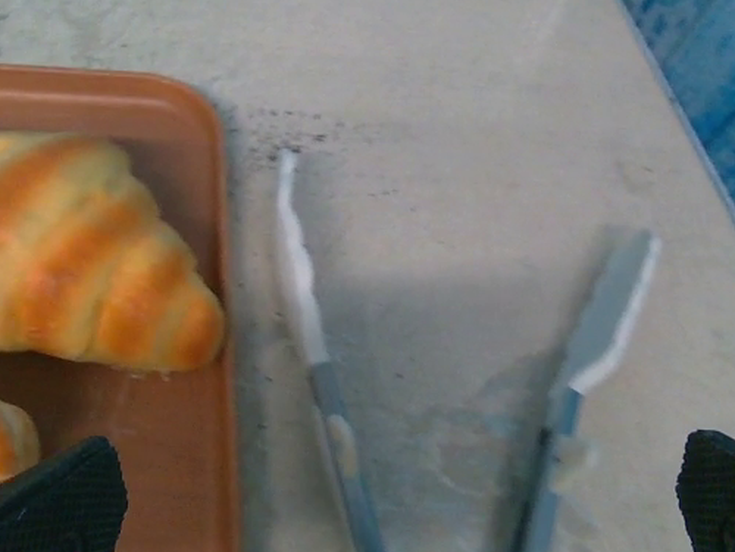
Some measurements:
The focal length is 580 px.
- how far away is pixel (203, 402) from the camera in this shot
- 20.0 centimeters
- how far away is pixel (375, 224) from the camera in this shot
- 25.5 centimeters
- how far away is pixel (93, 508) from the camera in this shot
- 9.0 centimeters
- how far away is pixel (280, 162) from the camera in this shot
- 25.8 centimeters
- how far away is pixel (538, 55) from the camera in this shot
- 33.9 centimeters
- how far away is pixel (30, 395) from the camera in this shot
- 19.1 centimeters
